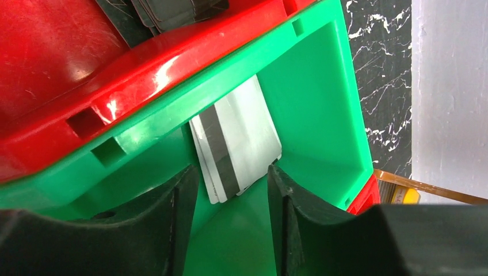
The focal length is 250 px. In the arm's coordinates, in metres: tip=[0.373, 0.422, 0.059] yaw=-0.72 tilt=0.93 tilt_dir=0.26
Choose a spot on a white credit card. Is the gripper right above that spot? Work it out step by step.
White credit card: pixel (237, 145)
Where the gripper would land: (209, 162)
Gap right in the picture ≈ 0.024 m
Gap up in the picture ≈ 0.009 m
Picture right, in the arm's axes = (cos(yaw), sin(yaw)) = (cos(-0.72), sin(-0.72)) = (0.752, -0.659)
Picture up, in the arm's axes = (-sin(yaw), cos(yaw)) = (0.659, 0.752)
Move = gap right × picture right + gap up × picture up = 0.024 × (0.752, -0.659) + 0.009 × (0.659, 0.752) = (0.024, -0.009) m
Goal = tip + move = (0.373, 0.422) + (0.024, -0.009) = (0.397, 0.413) m
Distance to move = √(0.024² + (-0.009)²) = 0.026 m
Lined up (within 0.02 m)? 0.026 ≥ 0.02, so no
